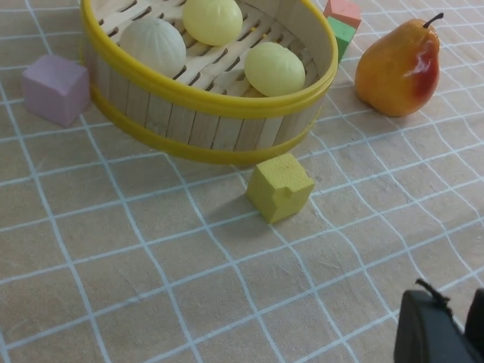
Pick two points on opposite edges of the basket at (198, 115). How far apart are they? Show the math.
Physical span ~ 19.3 cm
Opposite edges: (91, 82), (331, 82)
Apparent span = 331 - 91 = 240 px
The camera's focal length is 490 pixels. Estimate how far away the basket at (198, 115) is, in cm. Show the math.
Distance = focal length * physical span / apparent span = 490 * 19.3 / 240 = 39.4 cm
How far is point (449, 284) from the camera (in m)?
0.389
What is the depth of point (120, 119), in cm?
38.7
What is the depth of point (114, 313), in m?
0.298
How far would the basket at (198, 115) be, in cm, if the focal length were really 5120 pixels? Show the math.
Distance = focal length * physical span / apparent span = 5120 * 19.3 / 240 = 411.7 cm
